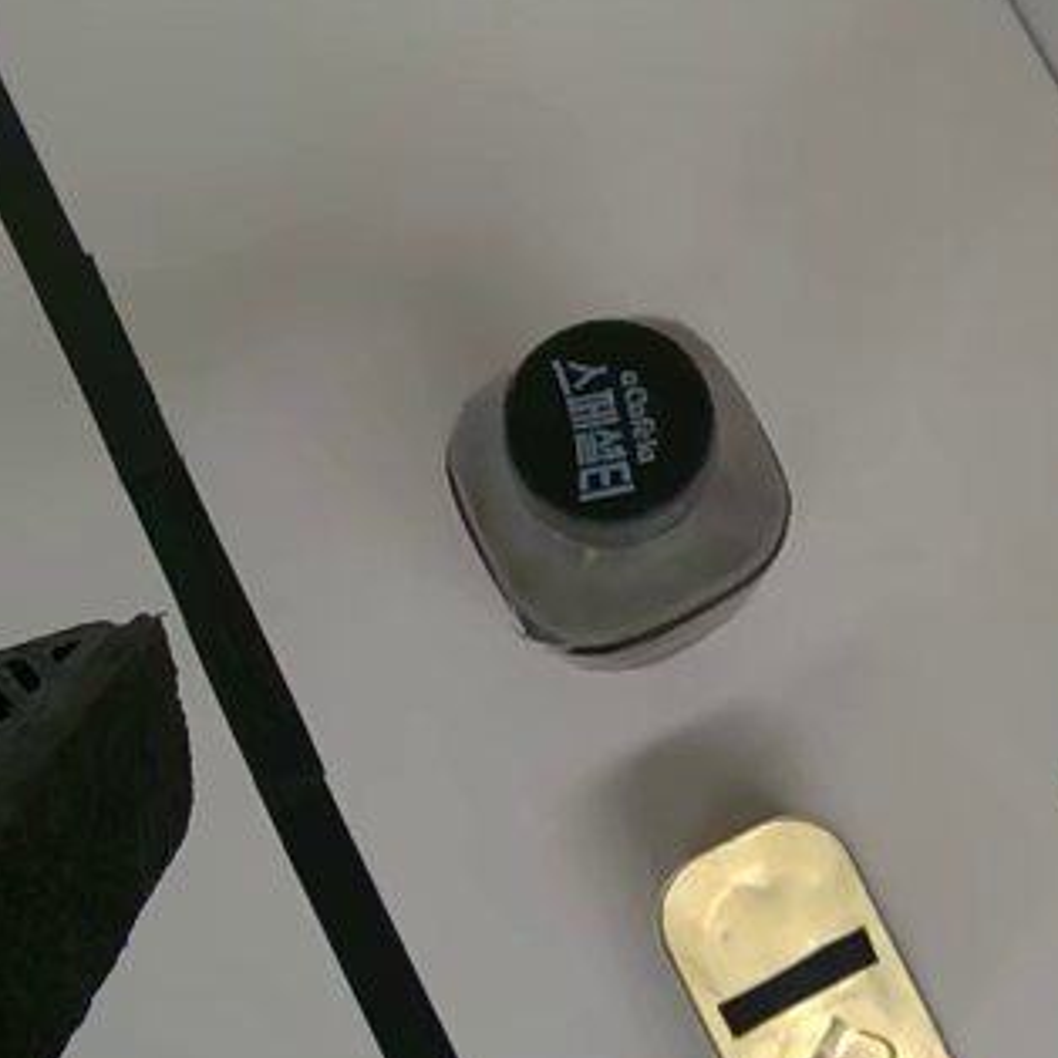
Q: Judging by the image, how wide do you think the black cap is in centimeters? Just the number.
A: 3.7
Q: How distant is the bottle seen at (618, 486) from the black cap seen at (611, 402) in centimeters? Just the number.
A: 1.6
